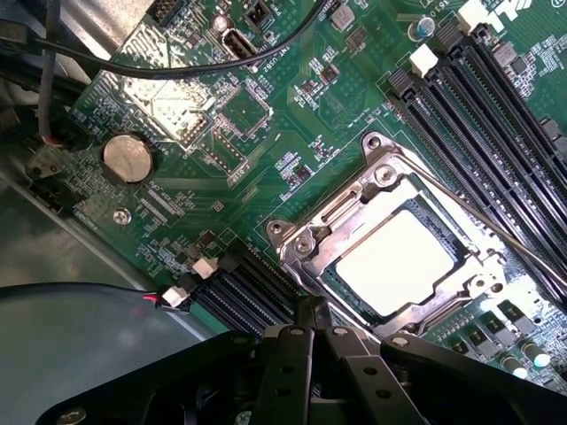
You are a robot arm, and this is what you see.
How far does the camera sit from the spot at pixel (303,287)?
Answer:
6.4 inches
How far off is the spot at pixel (531,310) from whoever took this picture?
Answer:
6.7 inches
For this image, is the spot at pixel (342,27) less than 3 inches away from the camera?
Answer:
no
Tell me how far into the scene the spot at pixel (45,216) sits, measured from the camera.
Answer:
5.9 inches
What distance separates the spot at pixel (303,287) from the spot at pixel (342,27)?
Answer:
4.3 inches
Please tell me whether the spot at pixel (543,227) or the spot at pixel (368,381) is farther from the camera.
Answer:
the spot at pixel (543,227)
